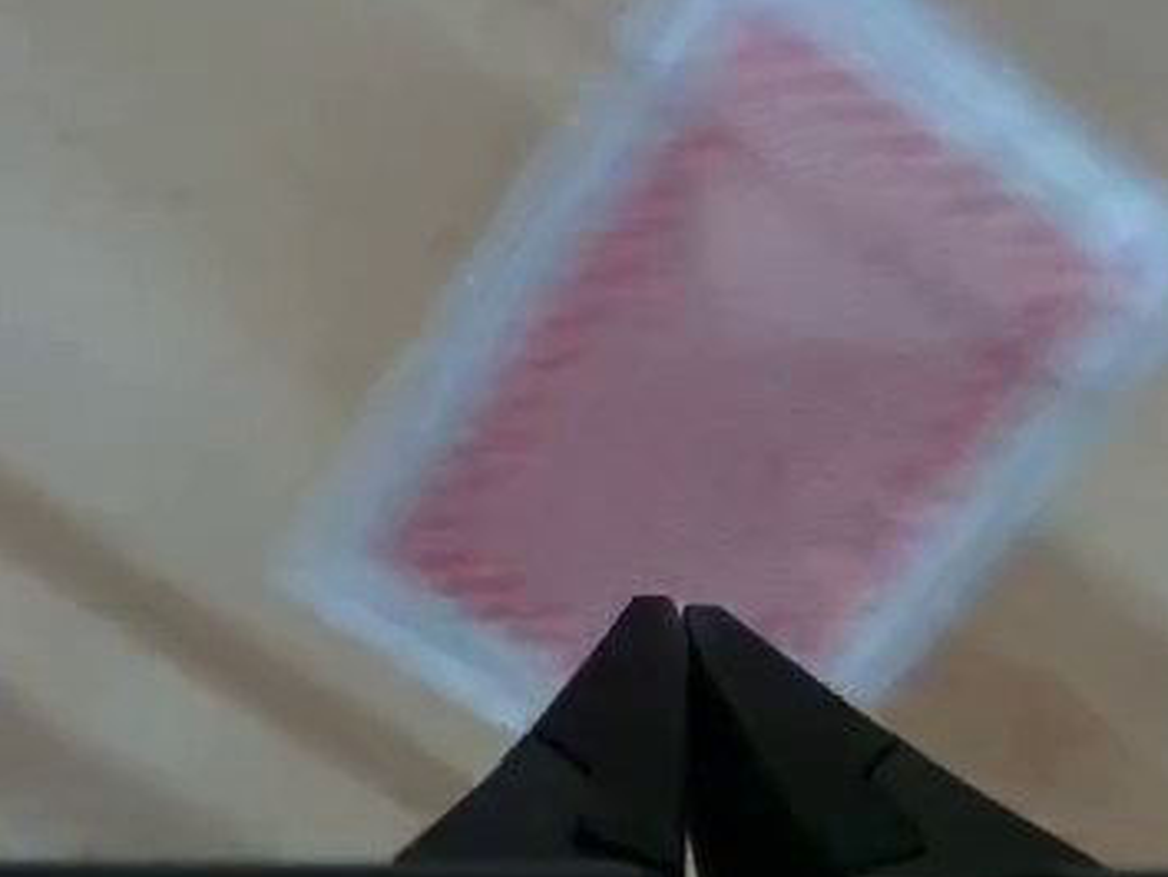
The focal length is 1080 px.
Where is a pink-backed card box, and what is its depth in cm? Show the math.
Position in the image: (762, 359)
Edges: (484, 718), (997, 61)
Size in the image = sqrt((997 - 484)^2 + (718 - 61)^2) = 834 px
Real size ≈ 10.4 cm
Distance = focal length * real size / size in the image = 1080 * 10.4 / 834 = 13.5 cm
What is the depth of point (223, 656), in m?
0.142
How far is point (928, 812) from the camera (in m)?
0.065
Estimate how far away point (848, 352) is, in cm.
13.2
